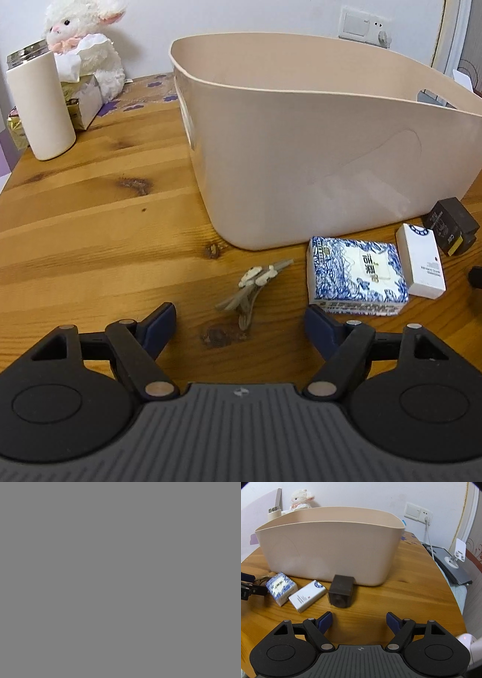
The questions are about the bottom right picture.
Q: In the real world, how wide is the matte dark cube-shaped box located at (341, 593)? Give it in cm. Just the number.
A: 3
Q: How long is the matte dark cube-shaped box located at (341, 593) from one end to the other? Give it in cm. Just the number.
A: 5
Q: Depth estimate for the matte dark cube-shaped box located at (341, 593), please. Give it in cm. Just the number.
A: 15
